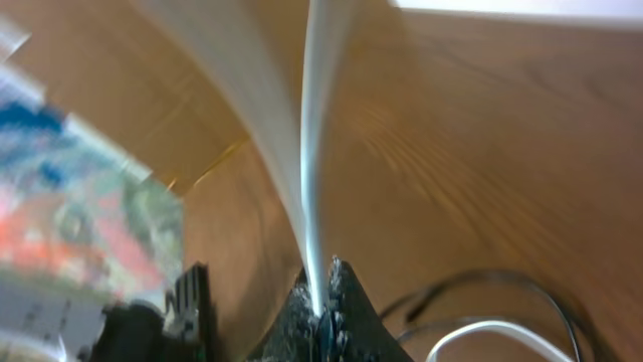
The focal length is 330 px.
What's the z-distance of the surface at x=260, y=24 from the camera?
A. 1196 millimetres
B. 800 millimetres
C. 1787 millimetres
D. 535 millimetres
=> B
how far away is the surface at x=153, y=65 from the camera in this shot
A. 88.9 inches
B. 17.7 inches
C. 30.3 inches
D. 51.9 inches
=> C
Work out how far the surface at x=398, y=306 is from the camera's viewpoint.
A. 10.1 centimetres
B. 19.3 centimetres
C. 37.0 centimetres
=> C
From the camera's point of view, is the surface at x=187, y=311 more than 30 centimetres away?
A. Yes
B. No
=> A
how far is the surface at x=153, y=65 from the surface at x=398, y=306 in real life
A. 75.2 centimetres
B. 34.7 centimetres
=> A
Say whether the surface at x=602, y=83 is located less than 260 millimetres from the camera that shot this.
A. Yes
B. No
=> B
